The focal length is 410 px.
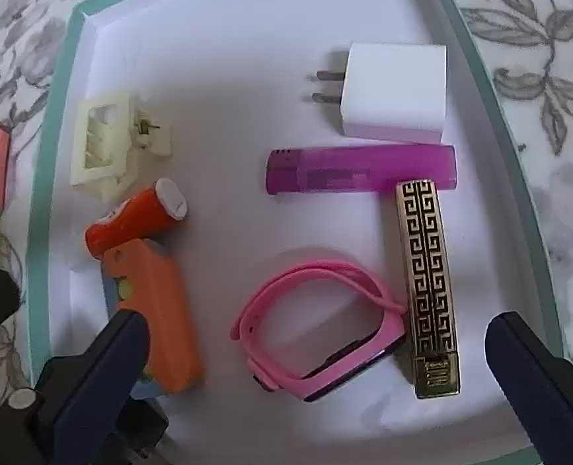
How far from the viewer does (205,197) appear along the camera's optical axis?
19.1cm

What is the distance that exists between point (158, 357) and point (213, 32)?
7.08 inches

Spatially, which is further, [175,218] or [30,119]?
[30,119]

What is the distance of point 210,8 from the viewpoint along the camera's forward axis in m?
0.224

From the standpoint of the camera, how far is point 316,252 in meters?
0.170

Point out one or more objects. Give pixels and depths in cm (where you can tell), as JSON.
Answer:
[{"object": "pink watch band", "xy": [320, 343]}, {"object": "white charger", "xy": [396, 92], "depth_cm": 14.8}, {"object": "orange-blue toy knife", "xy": [158, 310], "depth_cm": 16.2}, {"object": "gold patterned bar", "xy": [426, 284], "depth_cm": 13.6}, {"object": "purple lighter", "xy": [360, 170], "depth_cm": 16.1}, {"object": "teal-rimmed white tray", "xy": [43, 191], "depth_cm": 19.8}]

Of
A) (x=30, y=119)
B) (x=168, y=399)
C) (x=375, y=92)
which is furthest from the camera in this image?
(x=30, y=119)

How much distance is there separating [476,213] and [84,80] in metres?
0.250

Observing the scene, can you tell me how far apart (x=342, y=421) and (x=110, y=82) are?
234mm

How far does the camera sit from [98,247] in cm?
18.0

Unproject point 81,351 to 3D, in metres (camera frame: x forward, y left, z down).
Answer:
(0.195, 0.112, 0.067)

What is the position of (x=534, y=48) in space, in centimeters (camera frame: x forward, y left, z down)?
(16.4, -12.6, -9.2)

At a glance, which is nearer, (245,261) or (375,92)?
(375,92)

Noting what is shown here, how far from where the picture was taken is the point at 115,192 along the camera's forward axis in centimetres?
20.1

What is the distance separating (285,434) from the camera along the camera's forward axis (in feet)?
0.513

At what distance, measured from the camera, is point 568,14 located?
0.161 m

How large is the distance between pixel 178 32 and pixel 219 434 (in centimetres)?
22.6

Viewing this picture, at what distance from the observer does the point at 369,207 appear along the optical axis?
0.168 meters
